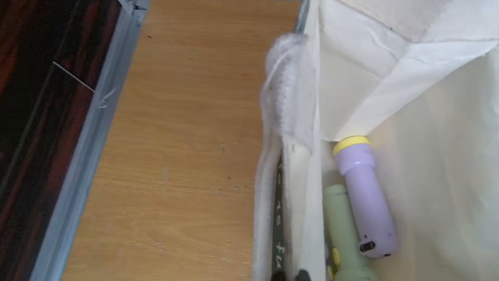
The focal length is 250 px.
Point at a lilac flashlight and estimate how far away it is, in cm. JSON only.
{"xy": [354, 159], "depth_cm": 25.9}
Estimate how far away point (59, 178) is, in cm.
37.8
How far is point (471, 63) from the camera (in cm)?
15.7
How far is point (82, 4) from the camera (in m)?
0.391
